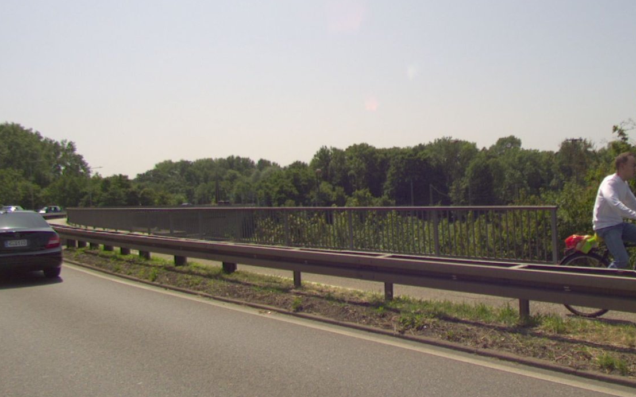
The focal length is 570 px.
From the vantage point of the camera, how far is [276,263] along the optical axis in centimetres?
866

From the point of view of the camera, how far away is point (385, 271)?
6.95 metres

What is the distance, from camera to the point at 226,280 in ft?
32.7

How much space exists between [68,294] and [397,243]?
5891mm

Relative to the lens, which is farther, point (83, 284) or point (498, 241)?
point (83, 284)

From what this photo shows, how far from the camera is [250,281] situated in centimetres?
959

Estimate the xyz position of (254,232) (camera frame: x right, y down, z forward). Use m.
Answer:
(-1.53, 0.85, 14.86)

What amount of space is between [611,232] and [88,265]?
38.7ft

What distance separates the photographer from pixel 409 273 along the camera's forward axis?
660cm

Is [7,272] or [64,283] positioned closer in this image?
[7,272]

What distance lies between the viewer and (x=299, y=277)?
890 cm

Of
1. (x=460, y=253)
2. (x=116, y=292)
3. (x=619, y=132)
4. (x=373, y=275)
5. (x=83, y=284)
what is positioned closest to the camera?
(x=373, y=275)

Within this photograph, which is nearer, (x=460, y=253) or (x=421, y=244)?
(x=460, y=253)

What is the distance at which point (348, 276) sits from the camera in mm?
7415

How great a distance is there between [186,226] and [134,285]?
728cm

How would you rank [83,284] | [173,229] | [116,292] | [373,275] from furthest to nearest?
[173,229], [83,284], [116,292], [373,275]

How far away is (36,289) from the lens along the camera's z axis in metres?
11.3

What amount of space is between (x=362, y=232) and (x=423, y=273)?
16.8ft

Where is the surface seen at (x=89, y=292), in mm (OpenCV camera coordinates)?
(-3955, 1612, 10749)

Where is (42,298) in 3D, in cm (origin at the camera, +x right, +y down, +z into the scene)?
(-449, 160, 1019)

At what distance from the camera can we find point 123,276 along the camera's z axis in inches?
485

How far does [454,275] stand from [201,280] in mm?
5426

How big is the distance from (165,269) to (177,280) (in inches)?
41.1
